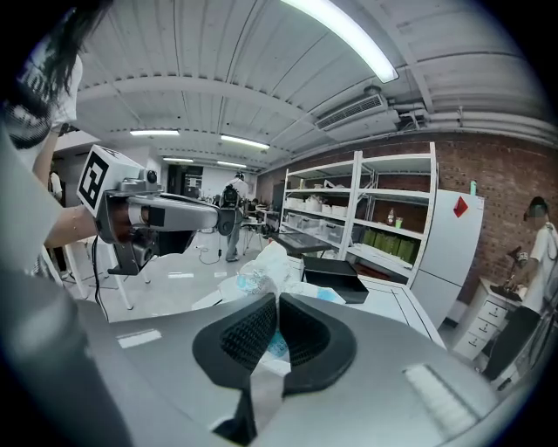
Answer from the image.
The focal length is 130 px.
(1) Would you say the spot at 309,140 or the spot at 290,120 is farther from the camera?
Solution: The spot at 309,140.
(2) Would you say the spot at 249,232 or the spot at 185,210 is farther from the camera?
Solution: The spot at 249,232.
(3) Would you say the spot at 360,264 or the spot at 163,290 is farther from the camera?
Solution: The spot at 360,264.
(4) Straight-line distance, the spot at 309,140 to the spot at 290,120?
Solution: 0.99 m.
(5) Could you tell me how far apart the spot at 163,290 and the spot at 249,232 really are?
Solution: 3.37 m.
(6) How much distance lies between the spot at 361,249 and the spot at 360,264, point to point?
Solution: 0.62 m.
